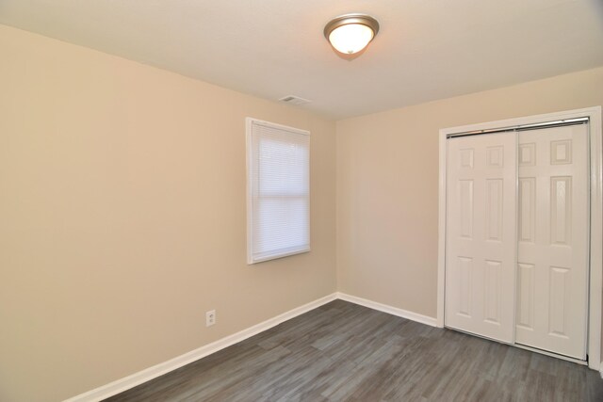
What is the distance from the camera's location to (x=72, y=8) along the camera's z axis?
1.56 metres

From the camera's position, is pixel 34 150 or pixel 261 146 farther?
pixel 261 146

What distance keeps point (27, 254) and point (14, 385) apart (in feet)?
2.62

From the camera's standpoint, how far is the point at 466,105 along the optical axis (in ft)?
9.68

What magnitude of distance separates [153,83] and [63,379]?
87.0 inches

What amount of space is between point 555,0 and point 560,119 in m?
1.38

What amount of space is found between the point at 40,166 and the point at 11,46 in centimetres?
72

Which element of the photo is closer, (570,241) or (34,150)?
(34,150)

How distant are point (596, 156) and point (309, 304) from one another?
316cm

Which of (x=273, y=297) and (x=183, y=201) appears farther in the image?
(x=273, y=297)

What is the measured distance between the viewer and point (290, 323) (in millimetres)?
3283

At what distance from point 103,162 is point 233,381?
1939mm

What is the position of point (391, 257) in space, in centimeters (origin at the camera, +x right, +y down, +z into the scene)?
(112, 70, 354)

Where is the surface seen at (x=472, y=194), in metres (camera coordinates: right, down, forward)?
(1.76, -0.07, 2.94)

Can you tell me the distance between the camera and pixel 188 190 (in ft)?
8.23

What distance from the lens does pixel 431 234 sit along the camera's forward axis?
3.20 meters

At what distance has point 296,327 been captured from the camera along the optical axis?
3186mm

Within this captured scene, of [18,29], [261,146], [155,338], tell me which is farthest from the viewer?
[261,146]

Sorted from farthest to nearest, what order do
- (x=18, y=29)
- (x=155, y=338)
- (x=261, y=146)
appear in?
(x=261, y=146)
(x=155, y=338)
(x=18, y=29)

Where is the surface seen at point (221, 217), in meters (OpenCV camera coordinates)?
(-0.77, 0.15, 2.75)

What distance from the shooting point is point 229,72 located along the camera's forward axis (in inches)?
94.7

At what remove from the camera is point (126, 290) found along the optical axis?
2.16 metres

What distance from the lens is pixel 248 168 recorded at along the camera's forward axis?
2.90 metres
